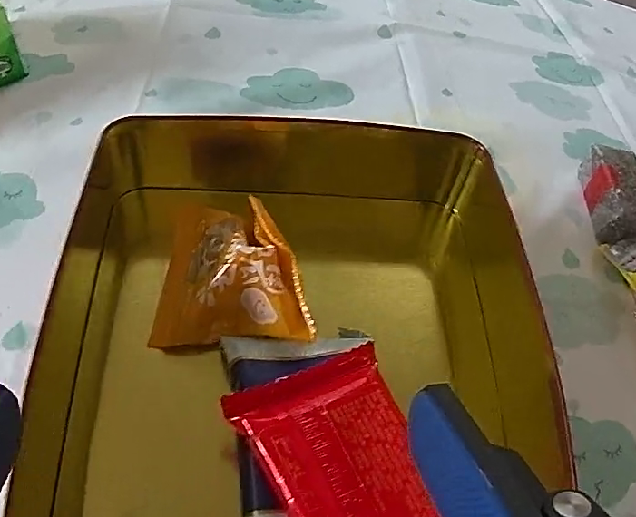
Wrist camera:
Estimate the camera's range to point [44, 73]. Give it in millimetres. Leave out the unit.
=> 323
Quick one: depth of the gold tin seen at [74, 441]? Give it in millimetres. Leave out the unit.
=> 189
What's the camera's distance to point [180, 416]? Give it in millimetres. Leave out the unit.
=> 210
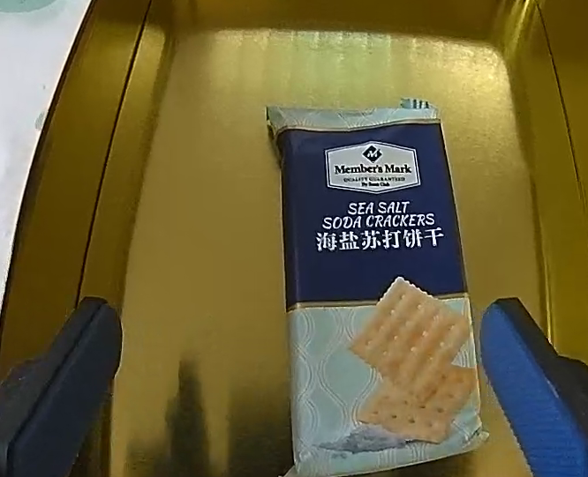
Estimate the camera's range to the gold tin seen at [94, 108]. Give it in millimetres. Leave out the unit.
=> 169
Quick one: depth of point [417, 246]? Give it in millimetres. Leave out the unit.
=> 162
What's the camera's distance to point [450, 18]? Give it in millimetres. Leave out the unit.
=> 216
